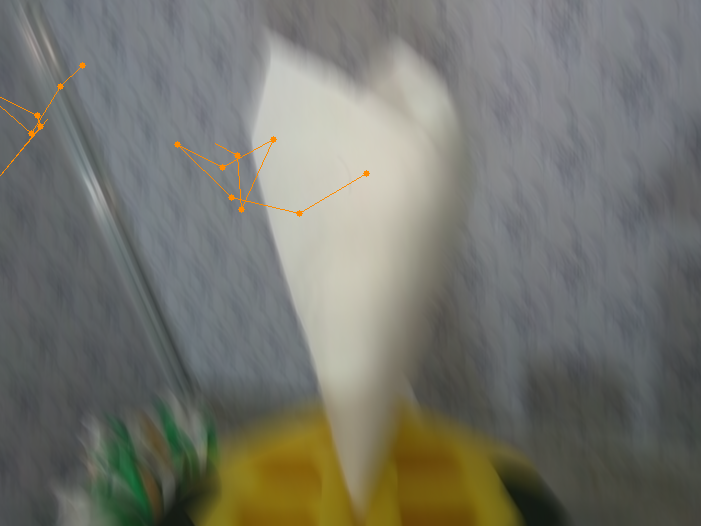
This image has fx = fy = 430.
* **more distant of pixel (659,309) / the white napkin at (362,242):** Pixel (659,309)
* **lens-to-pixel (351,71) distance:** 501 mm
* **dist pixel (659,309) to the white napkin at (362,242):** 535 mm
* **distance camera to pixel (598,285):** 487 mm
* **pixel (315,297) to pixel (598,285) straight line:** 512 mm
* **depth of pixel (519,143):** 460 mm
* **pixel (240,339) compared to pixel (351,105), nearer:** Pixel (351,105)
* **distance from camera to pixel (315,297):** 65 mm
